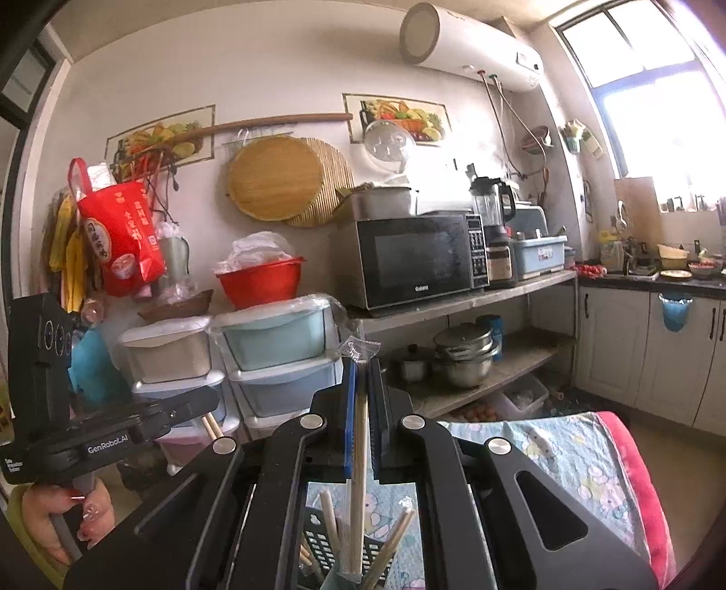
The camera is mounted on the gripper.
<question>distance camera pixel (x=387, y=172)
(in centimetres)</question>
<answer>113.7 cm.</answer>
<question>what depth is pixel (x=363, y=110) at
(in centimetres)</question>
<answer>108.4 cm.</answer>
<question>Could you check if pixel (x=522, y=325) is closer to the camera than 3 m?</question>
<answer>Yes.</answer>
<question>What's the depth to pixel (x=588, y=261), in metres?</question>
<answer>1.250 m.</answer>
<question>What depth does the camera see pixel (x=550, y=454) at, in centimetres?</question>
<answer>35.8 cm.</answer>
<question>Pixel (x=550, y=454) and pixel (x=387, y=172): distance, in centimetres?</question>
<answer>116.5 cm.</answer>
